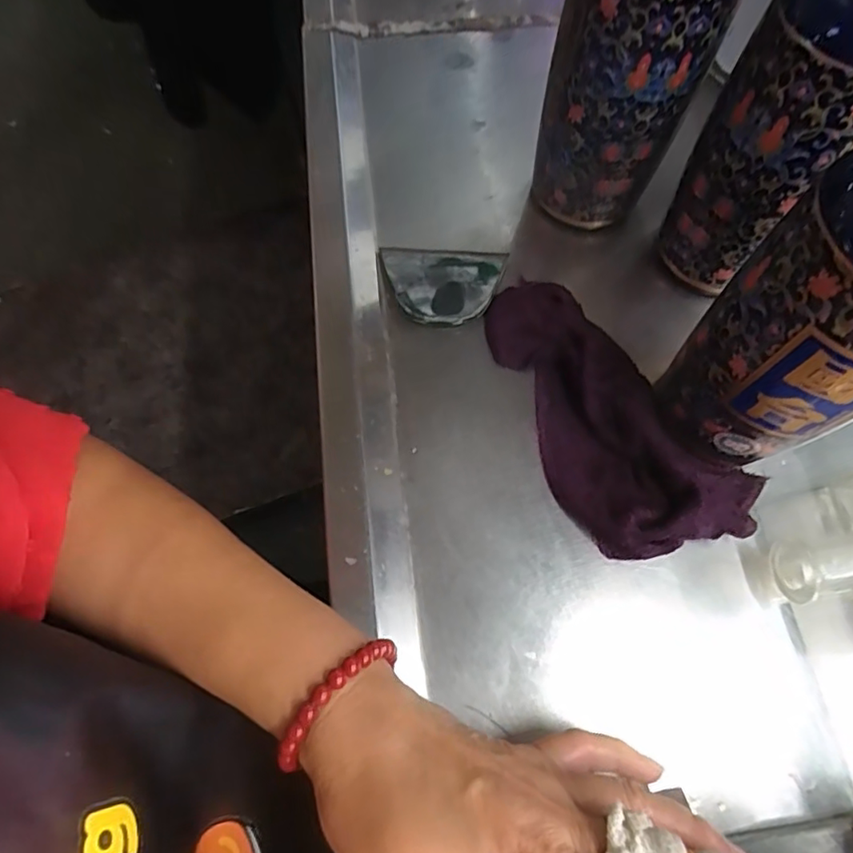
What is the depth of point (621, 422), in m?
0.30
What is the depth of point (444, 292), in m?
0.36
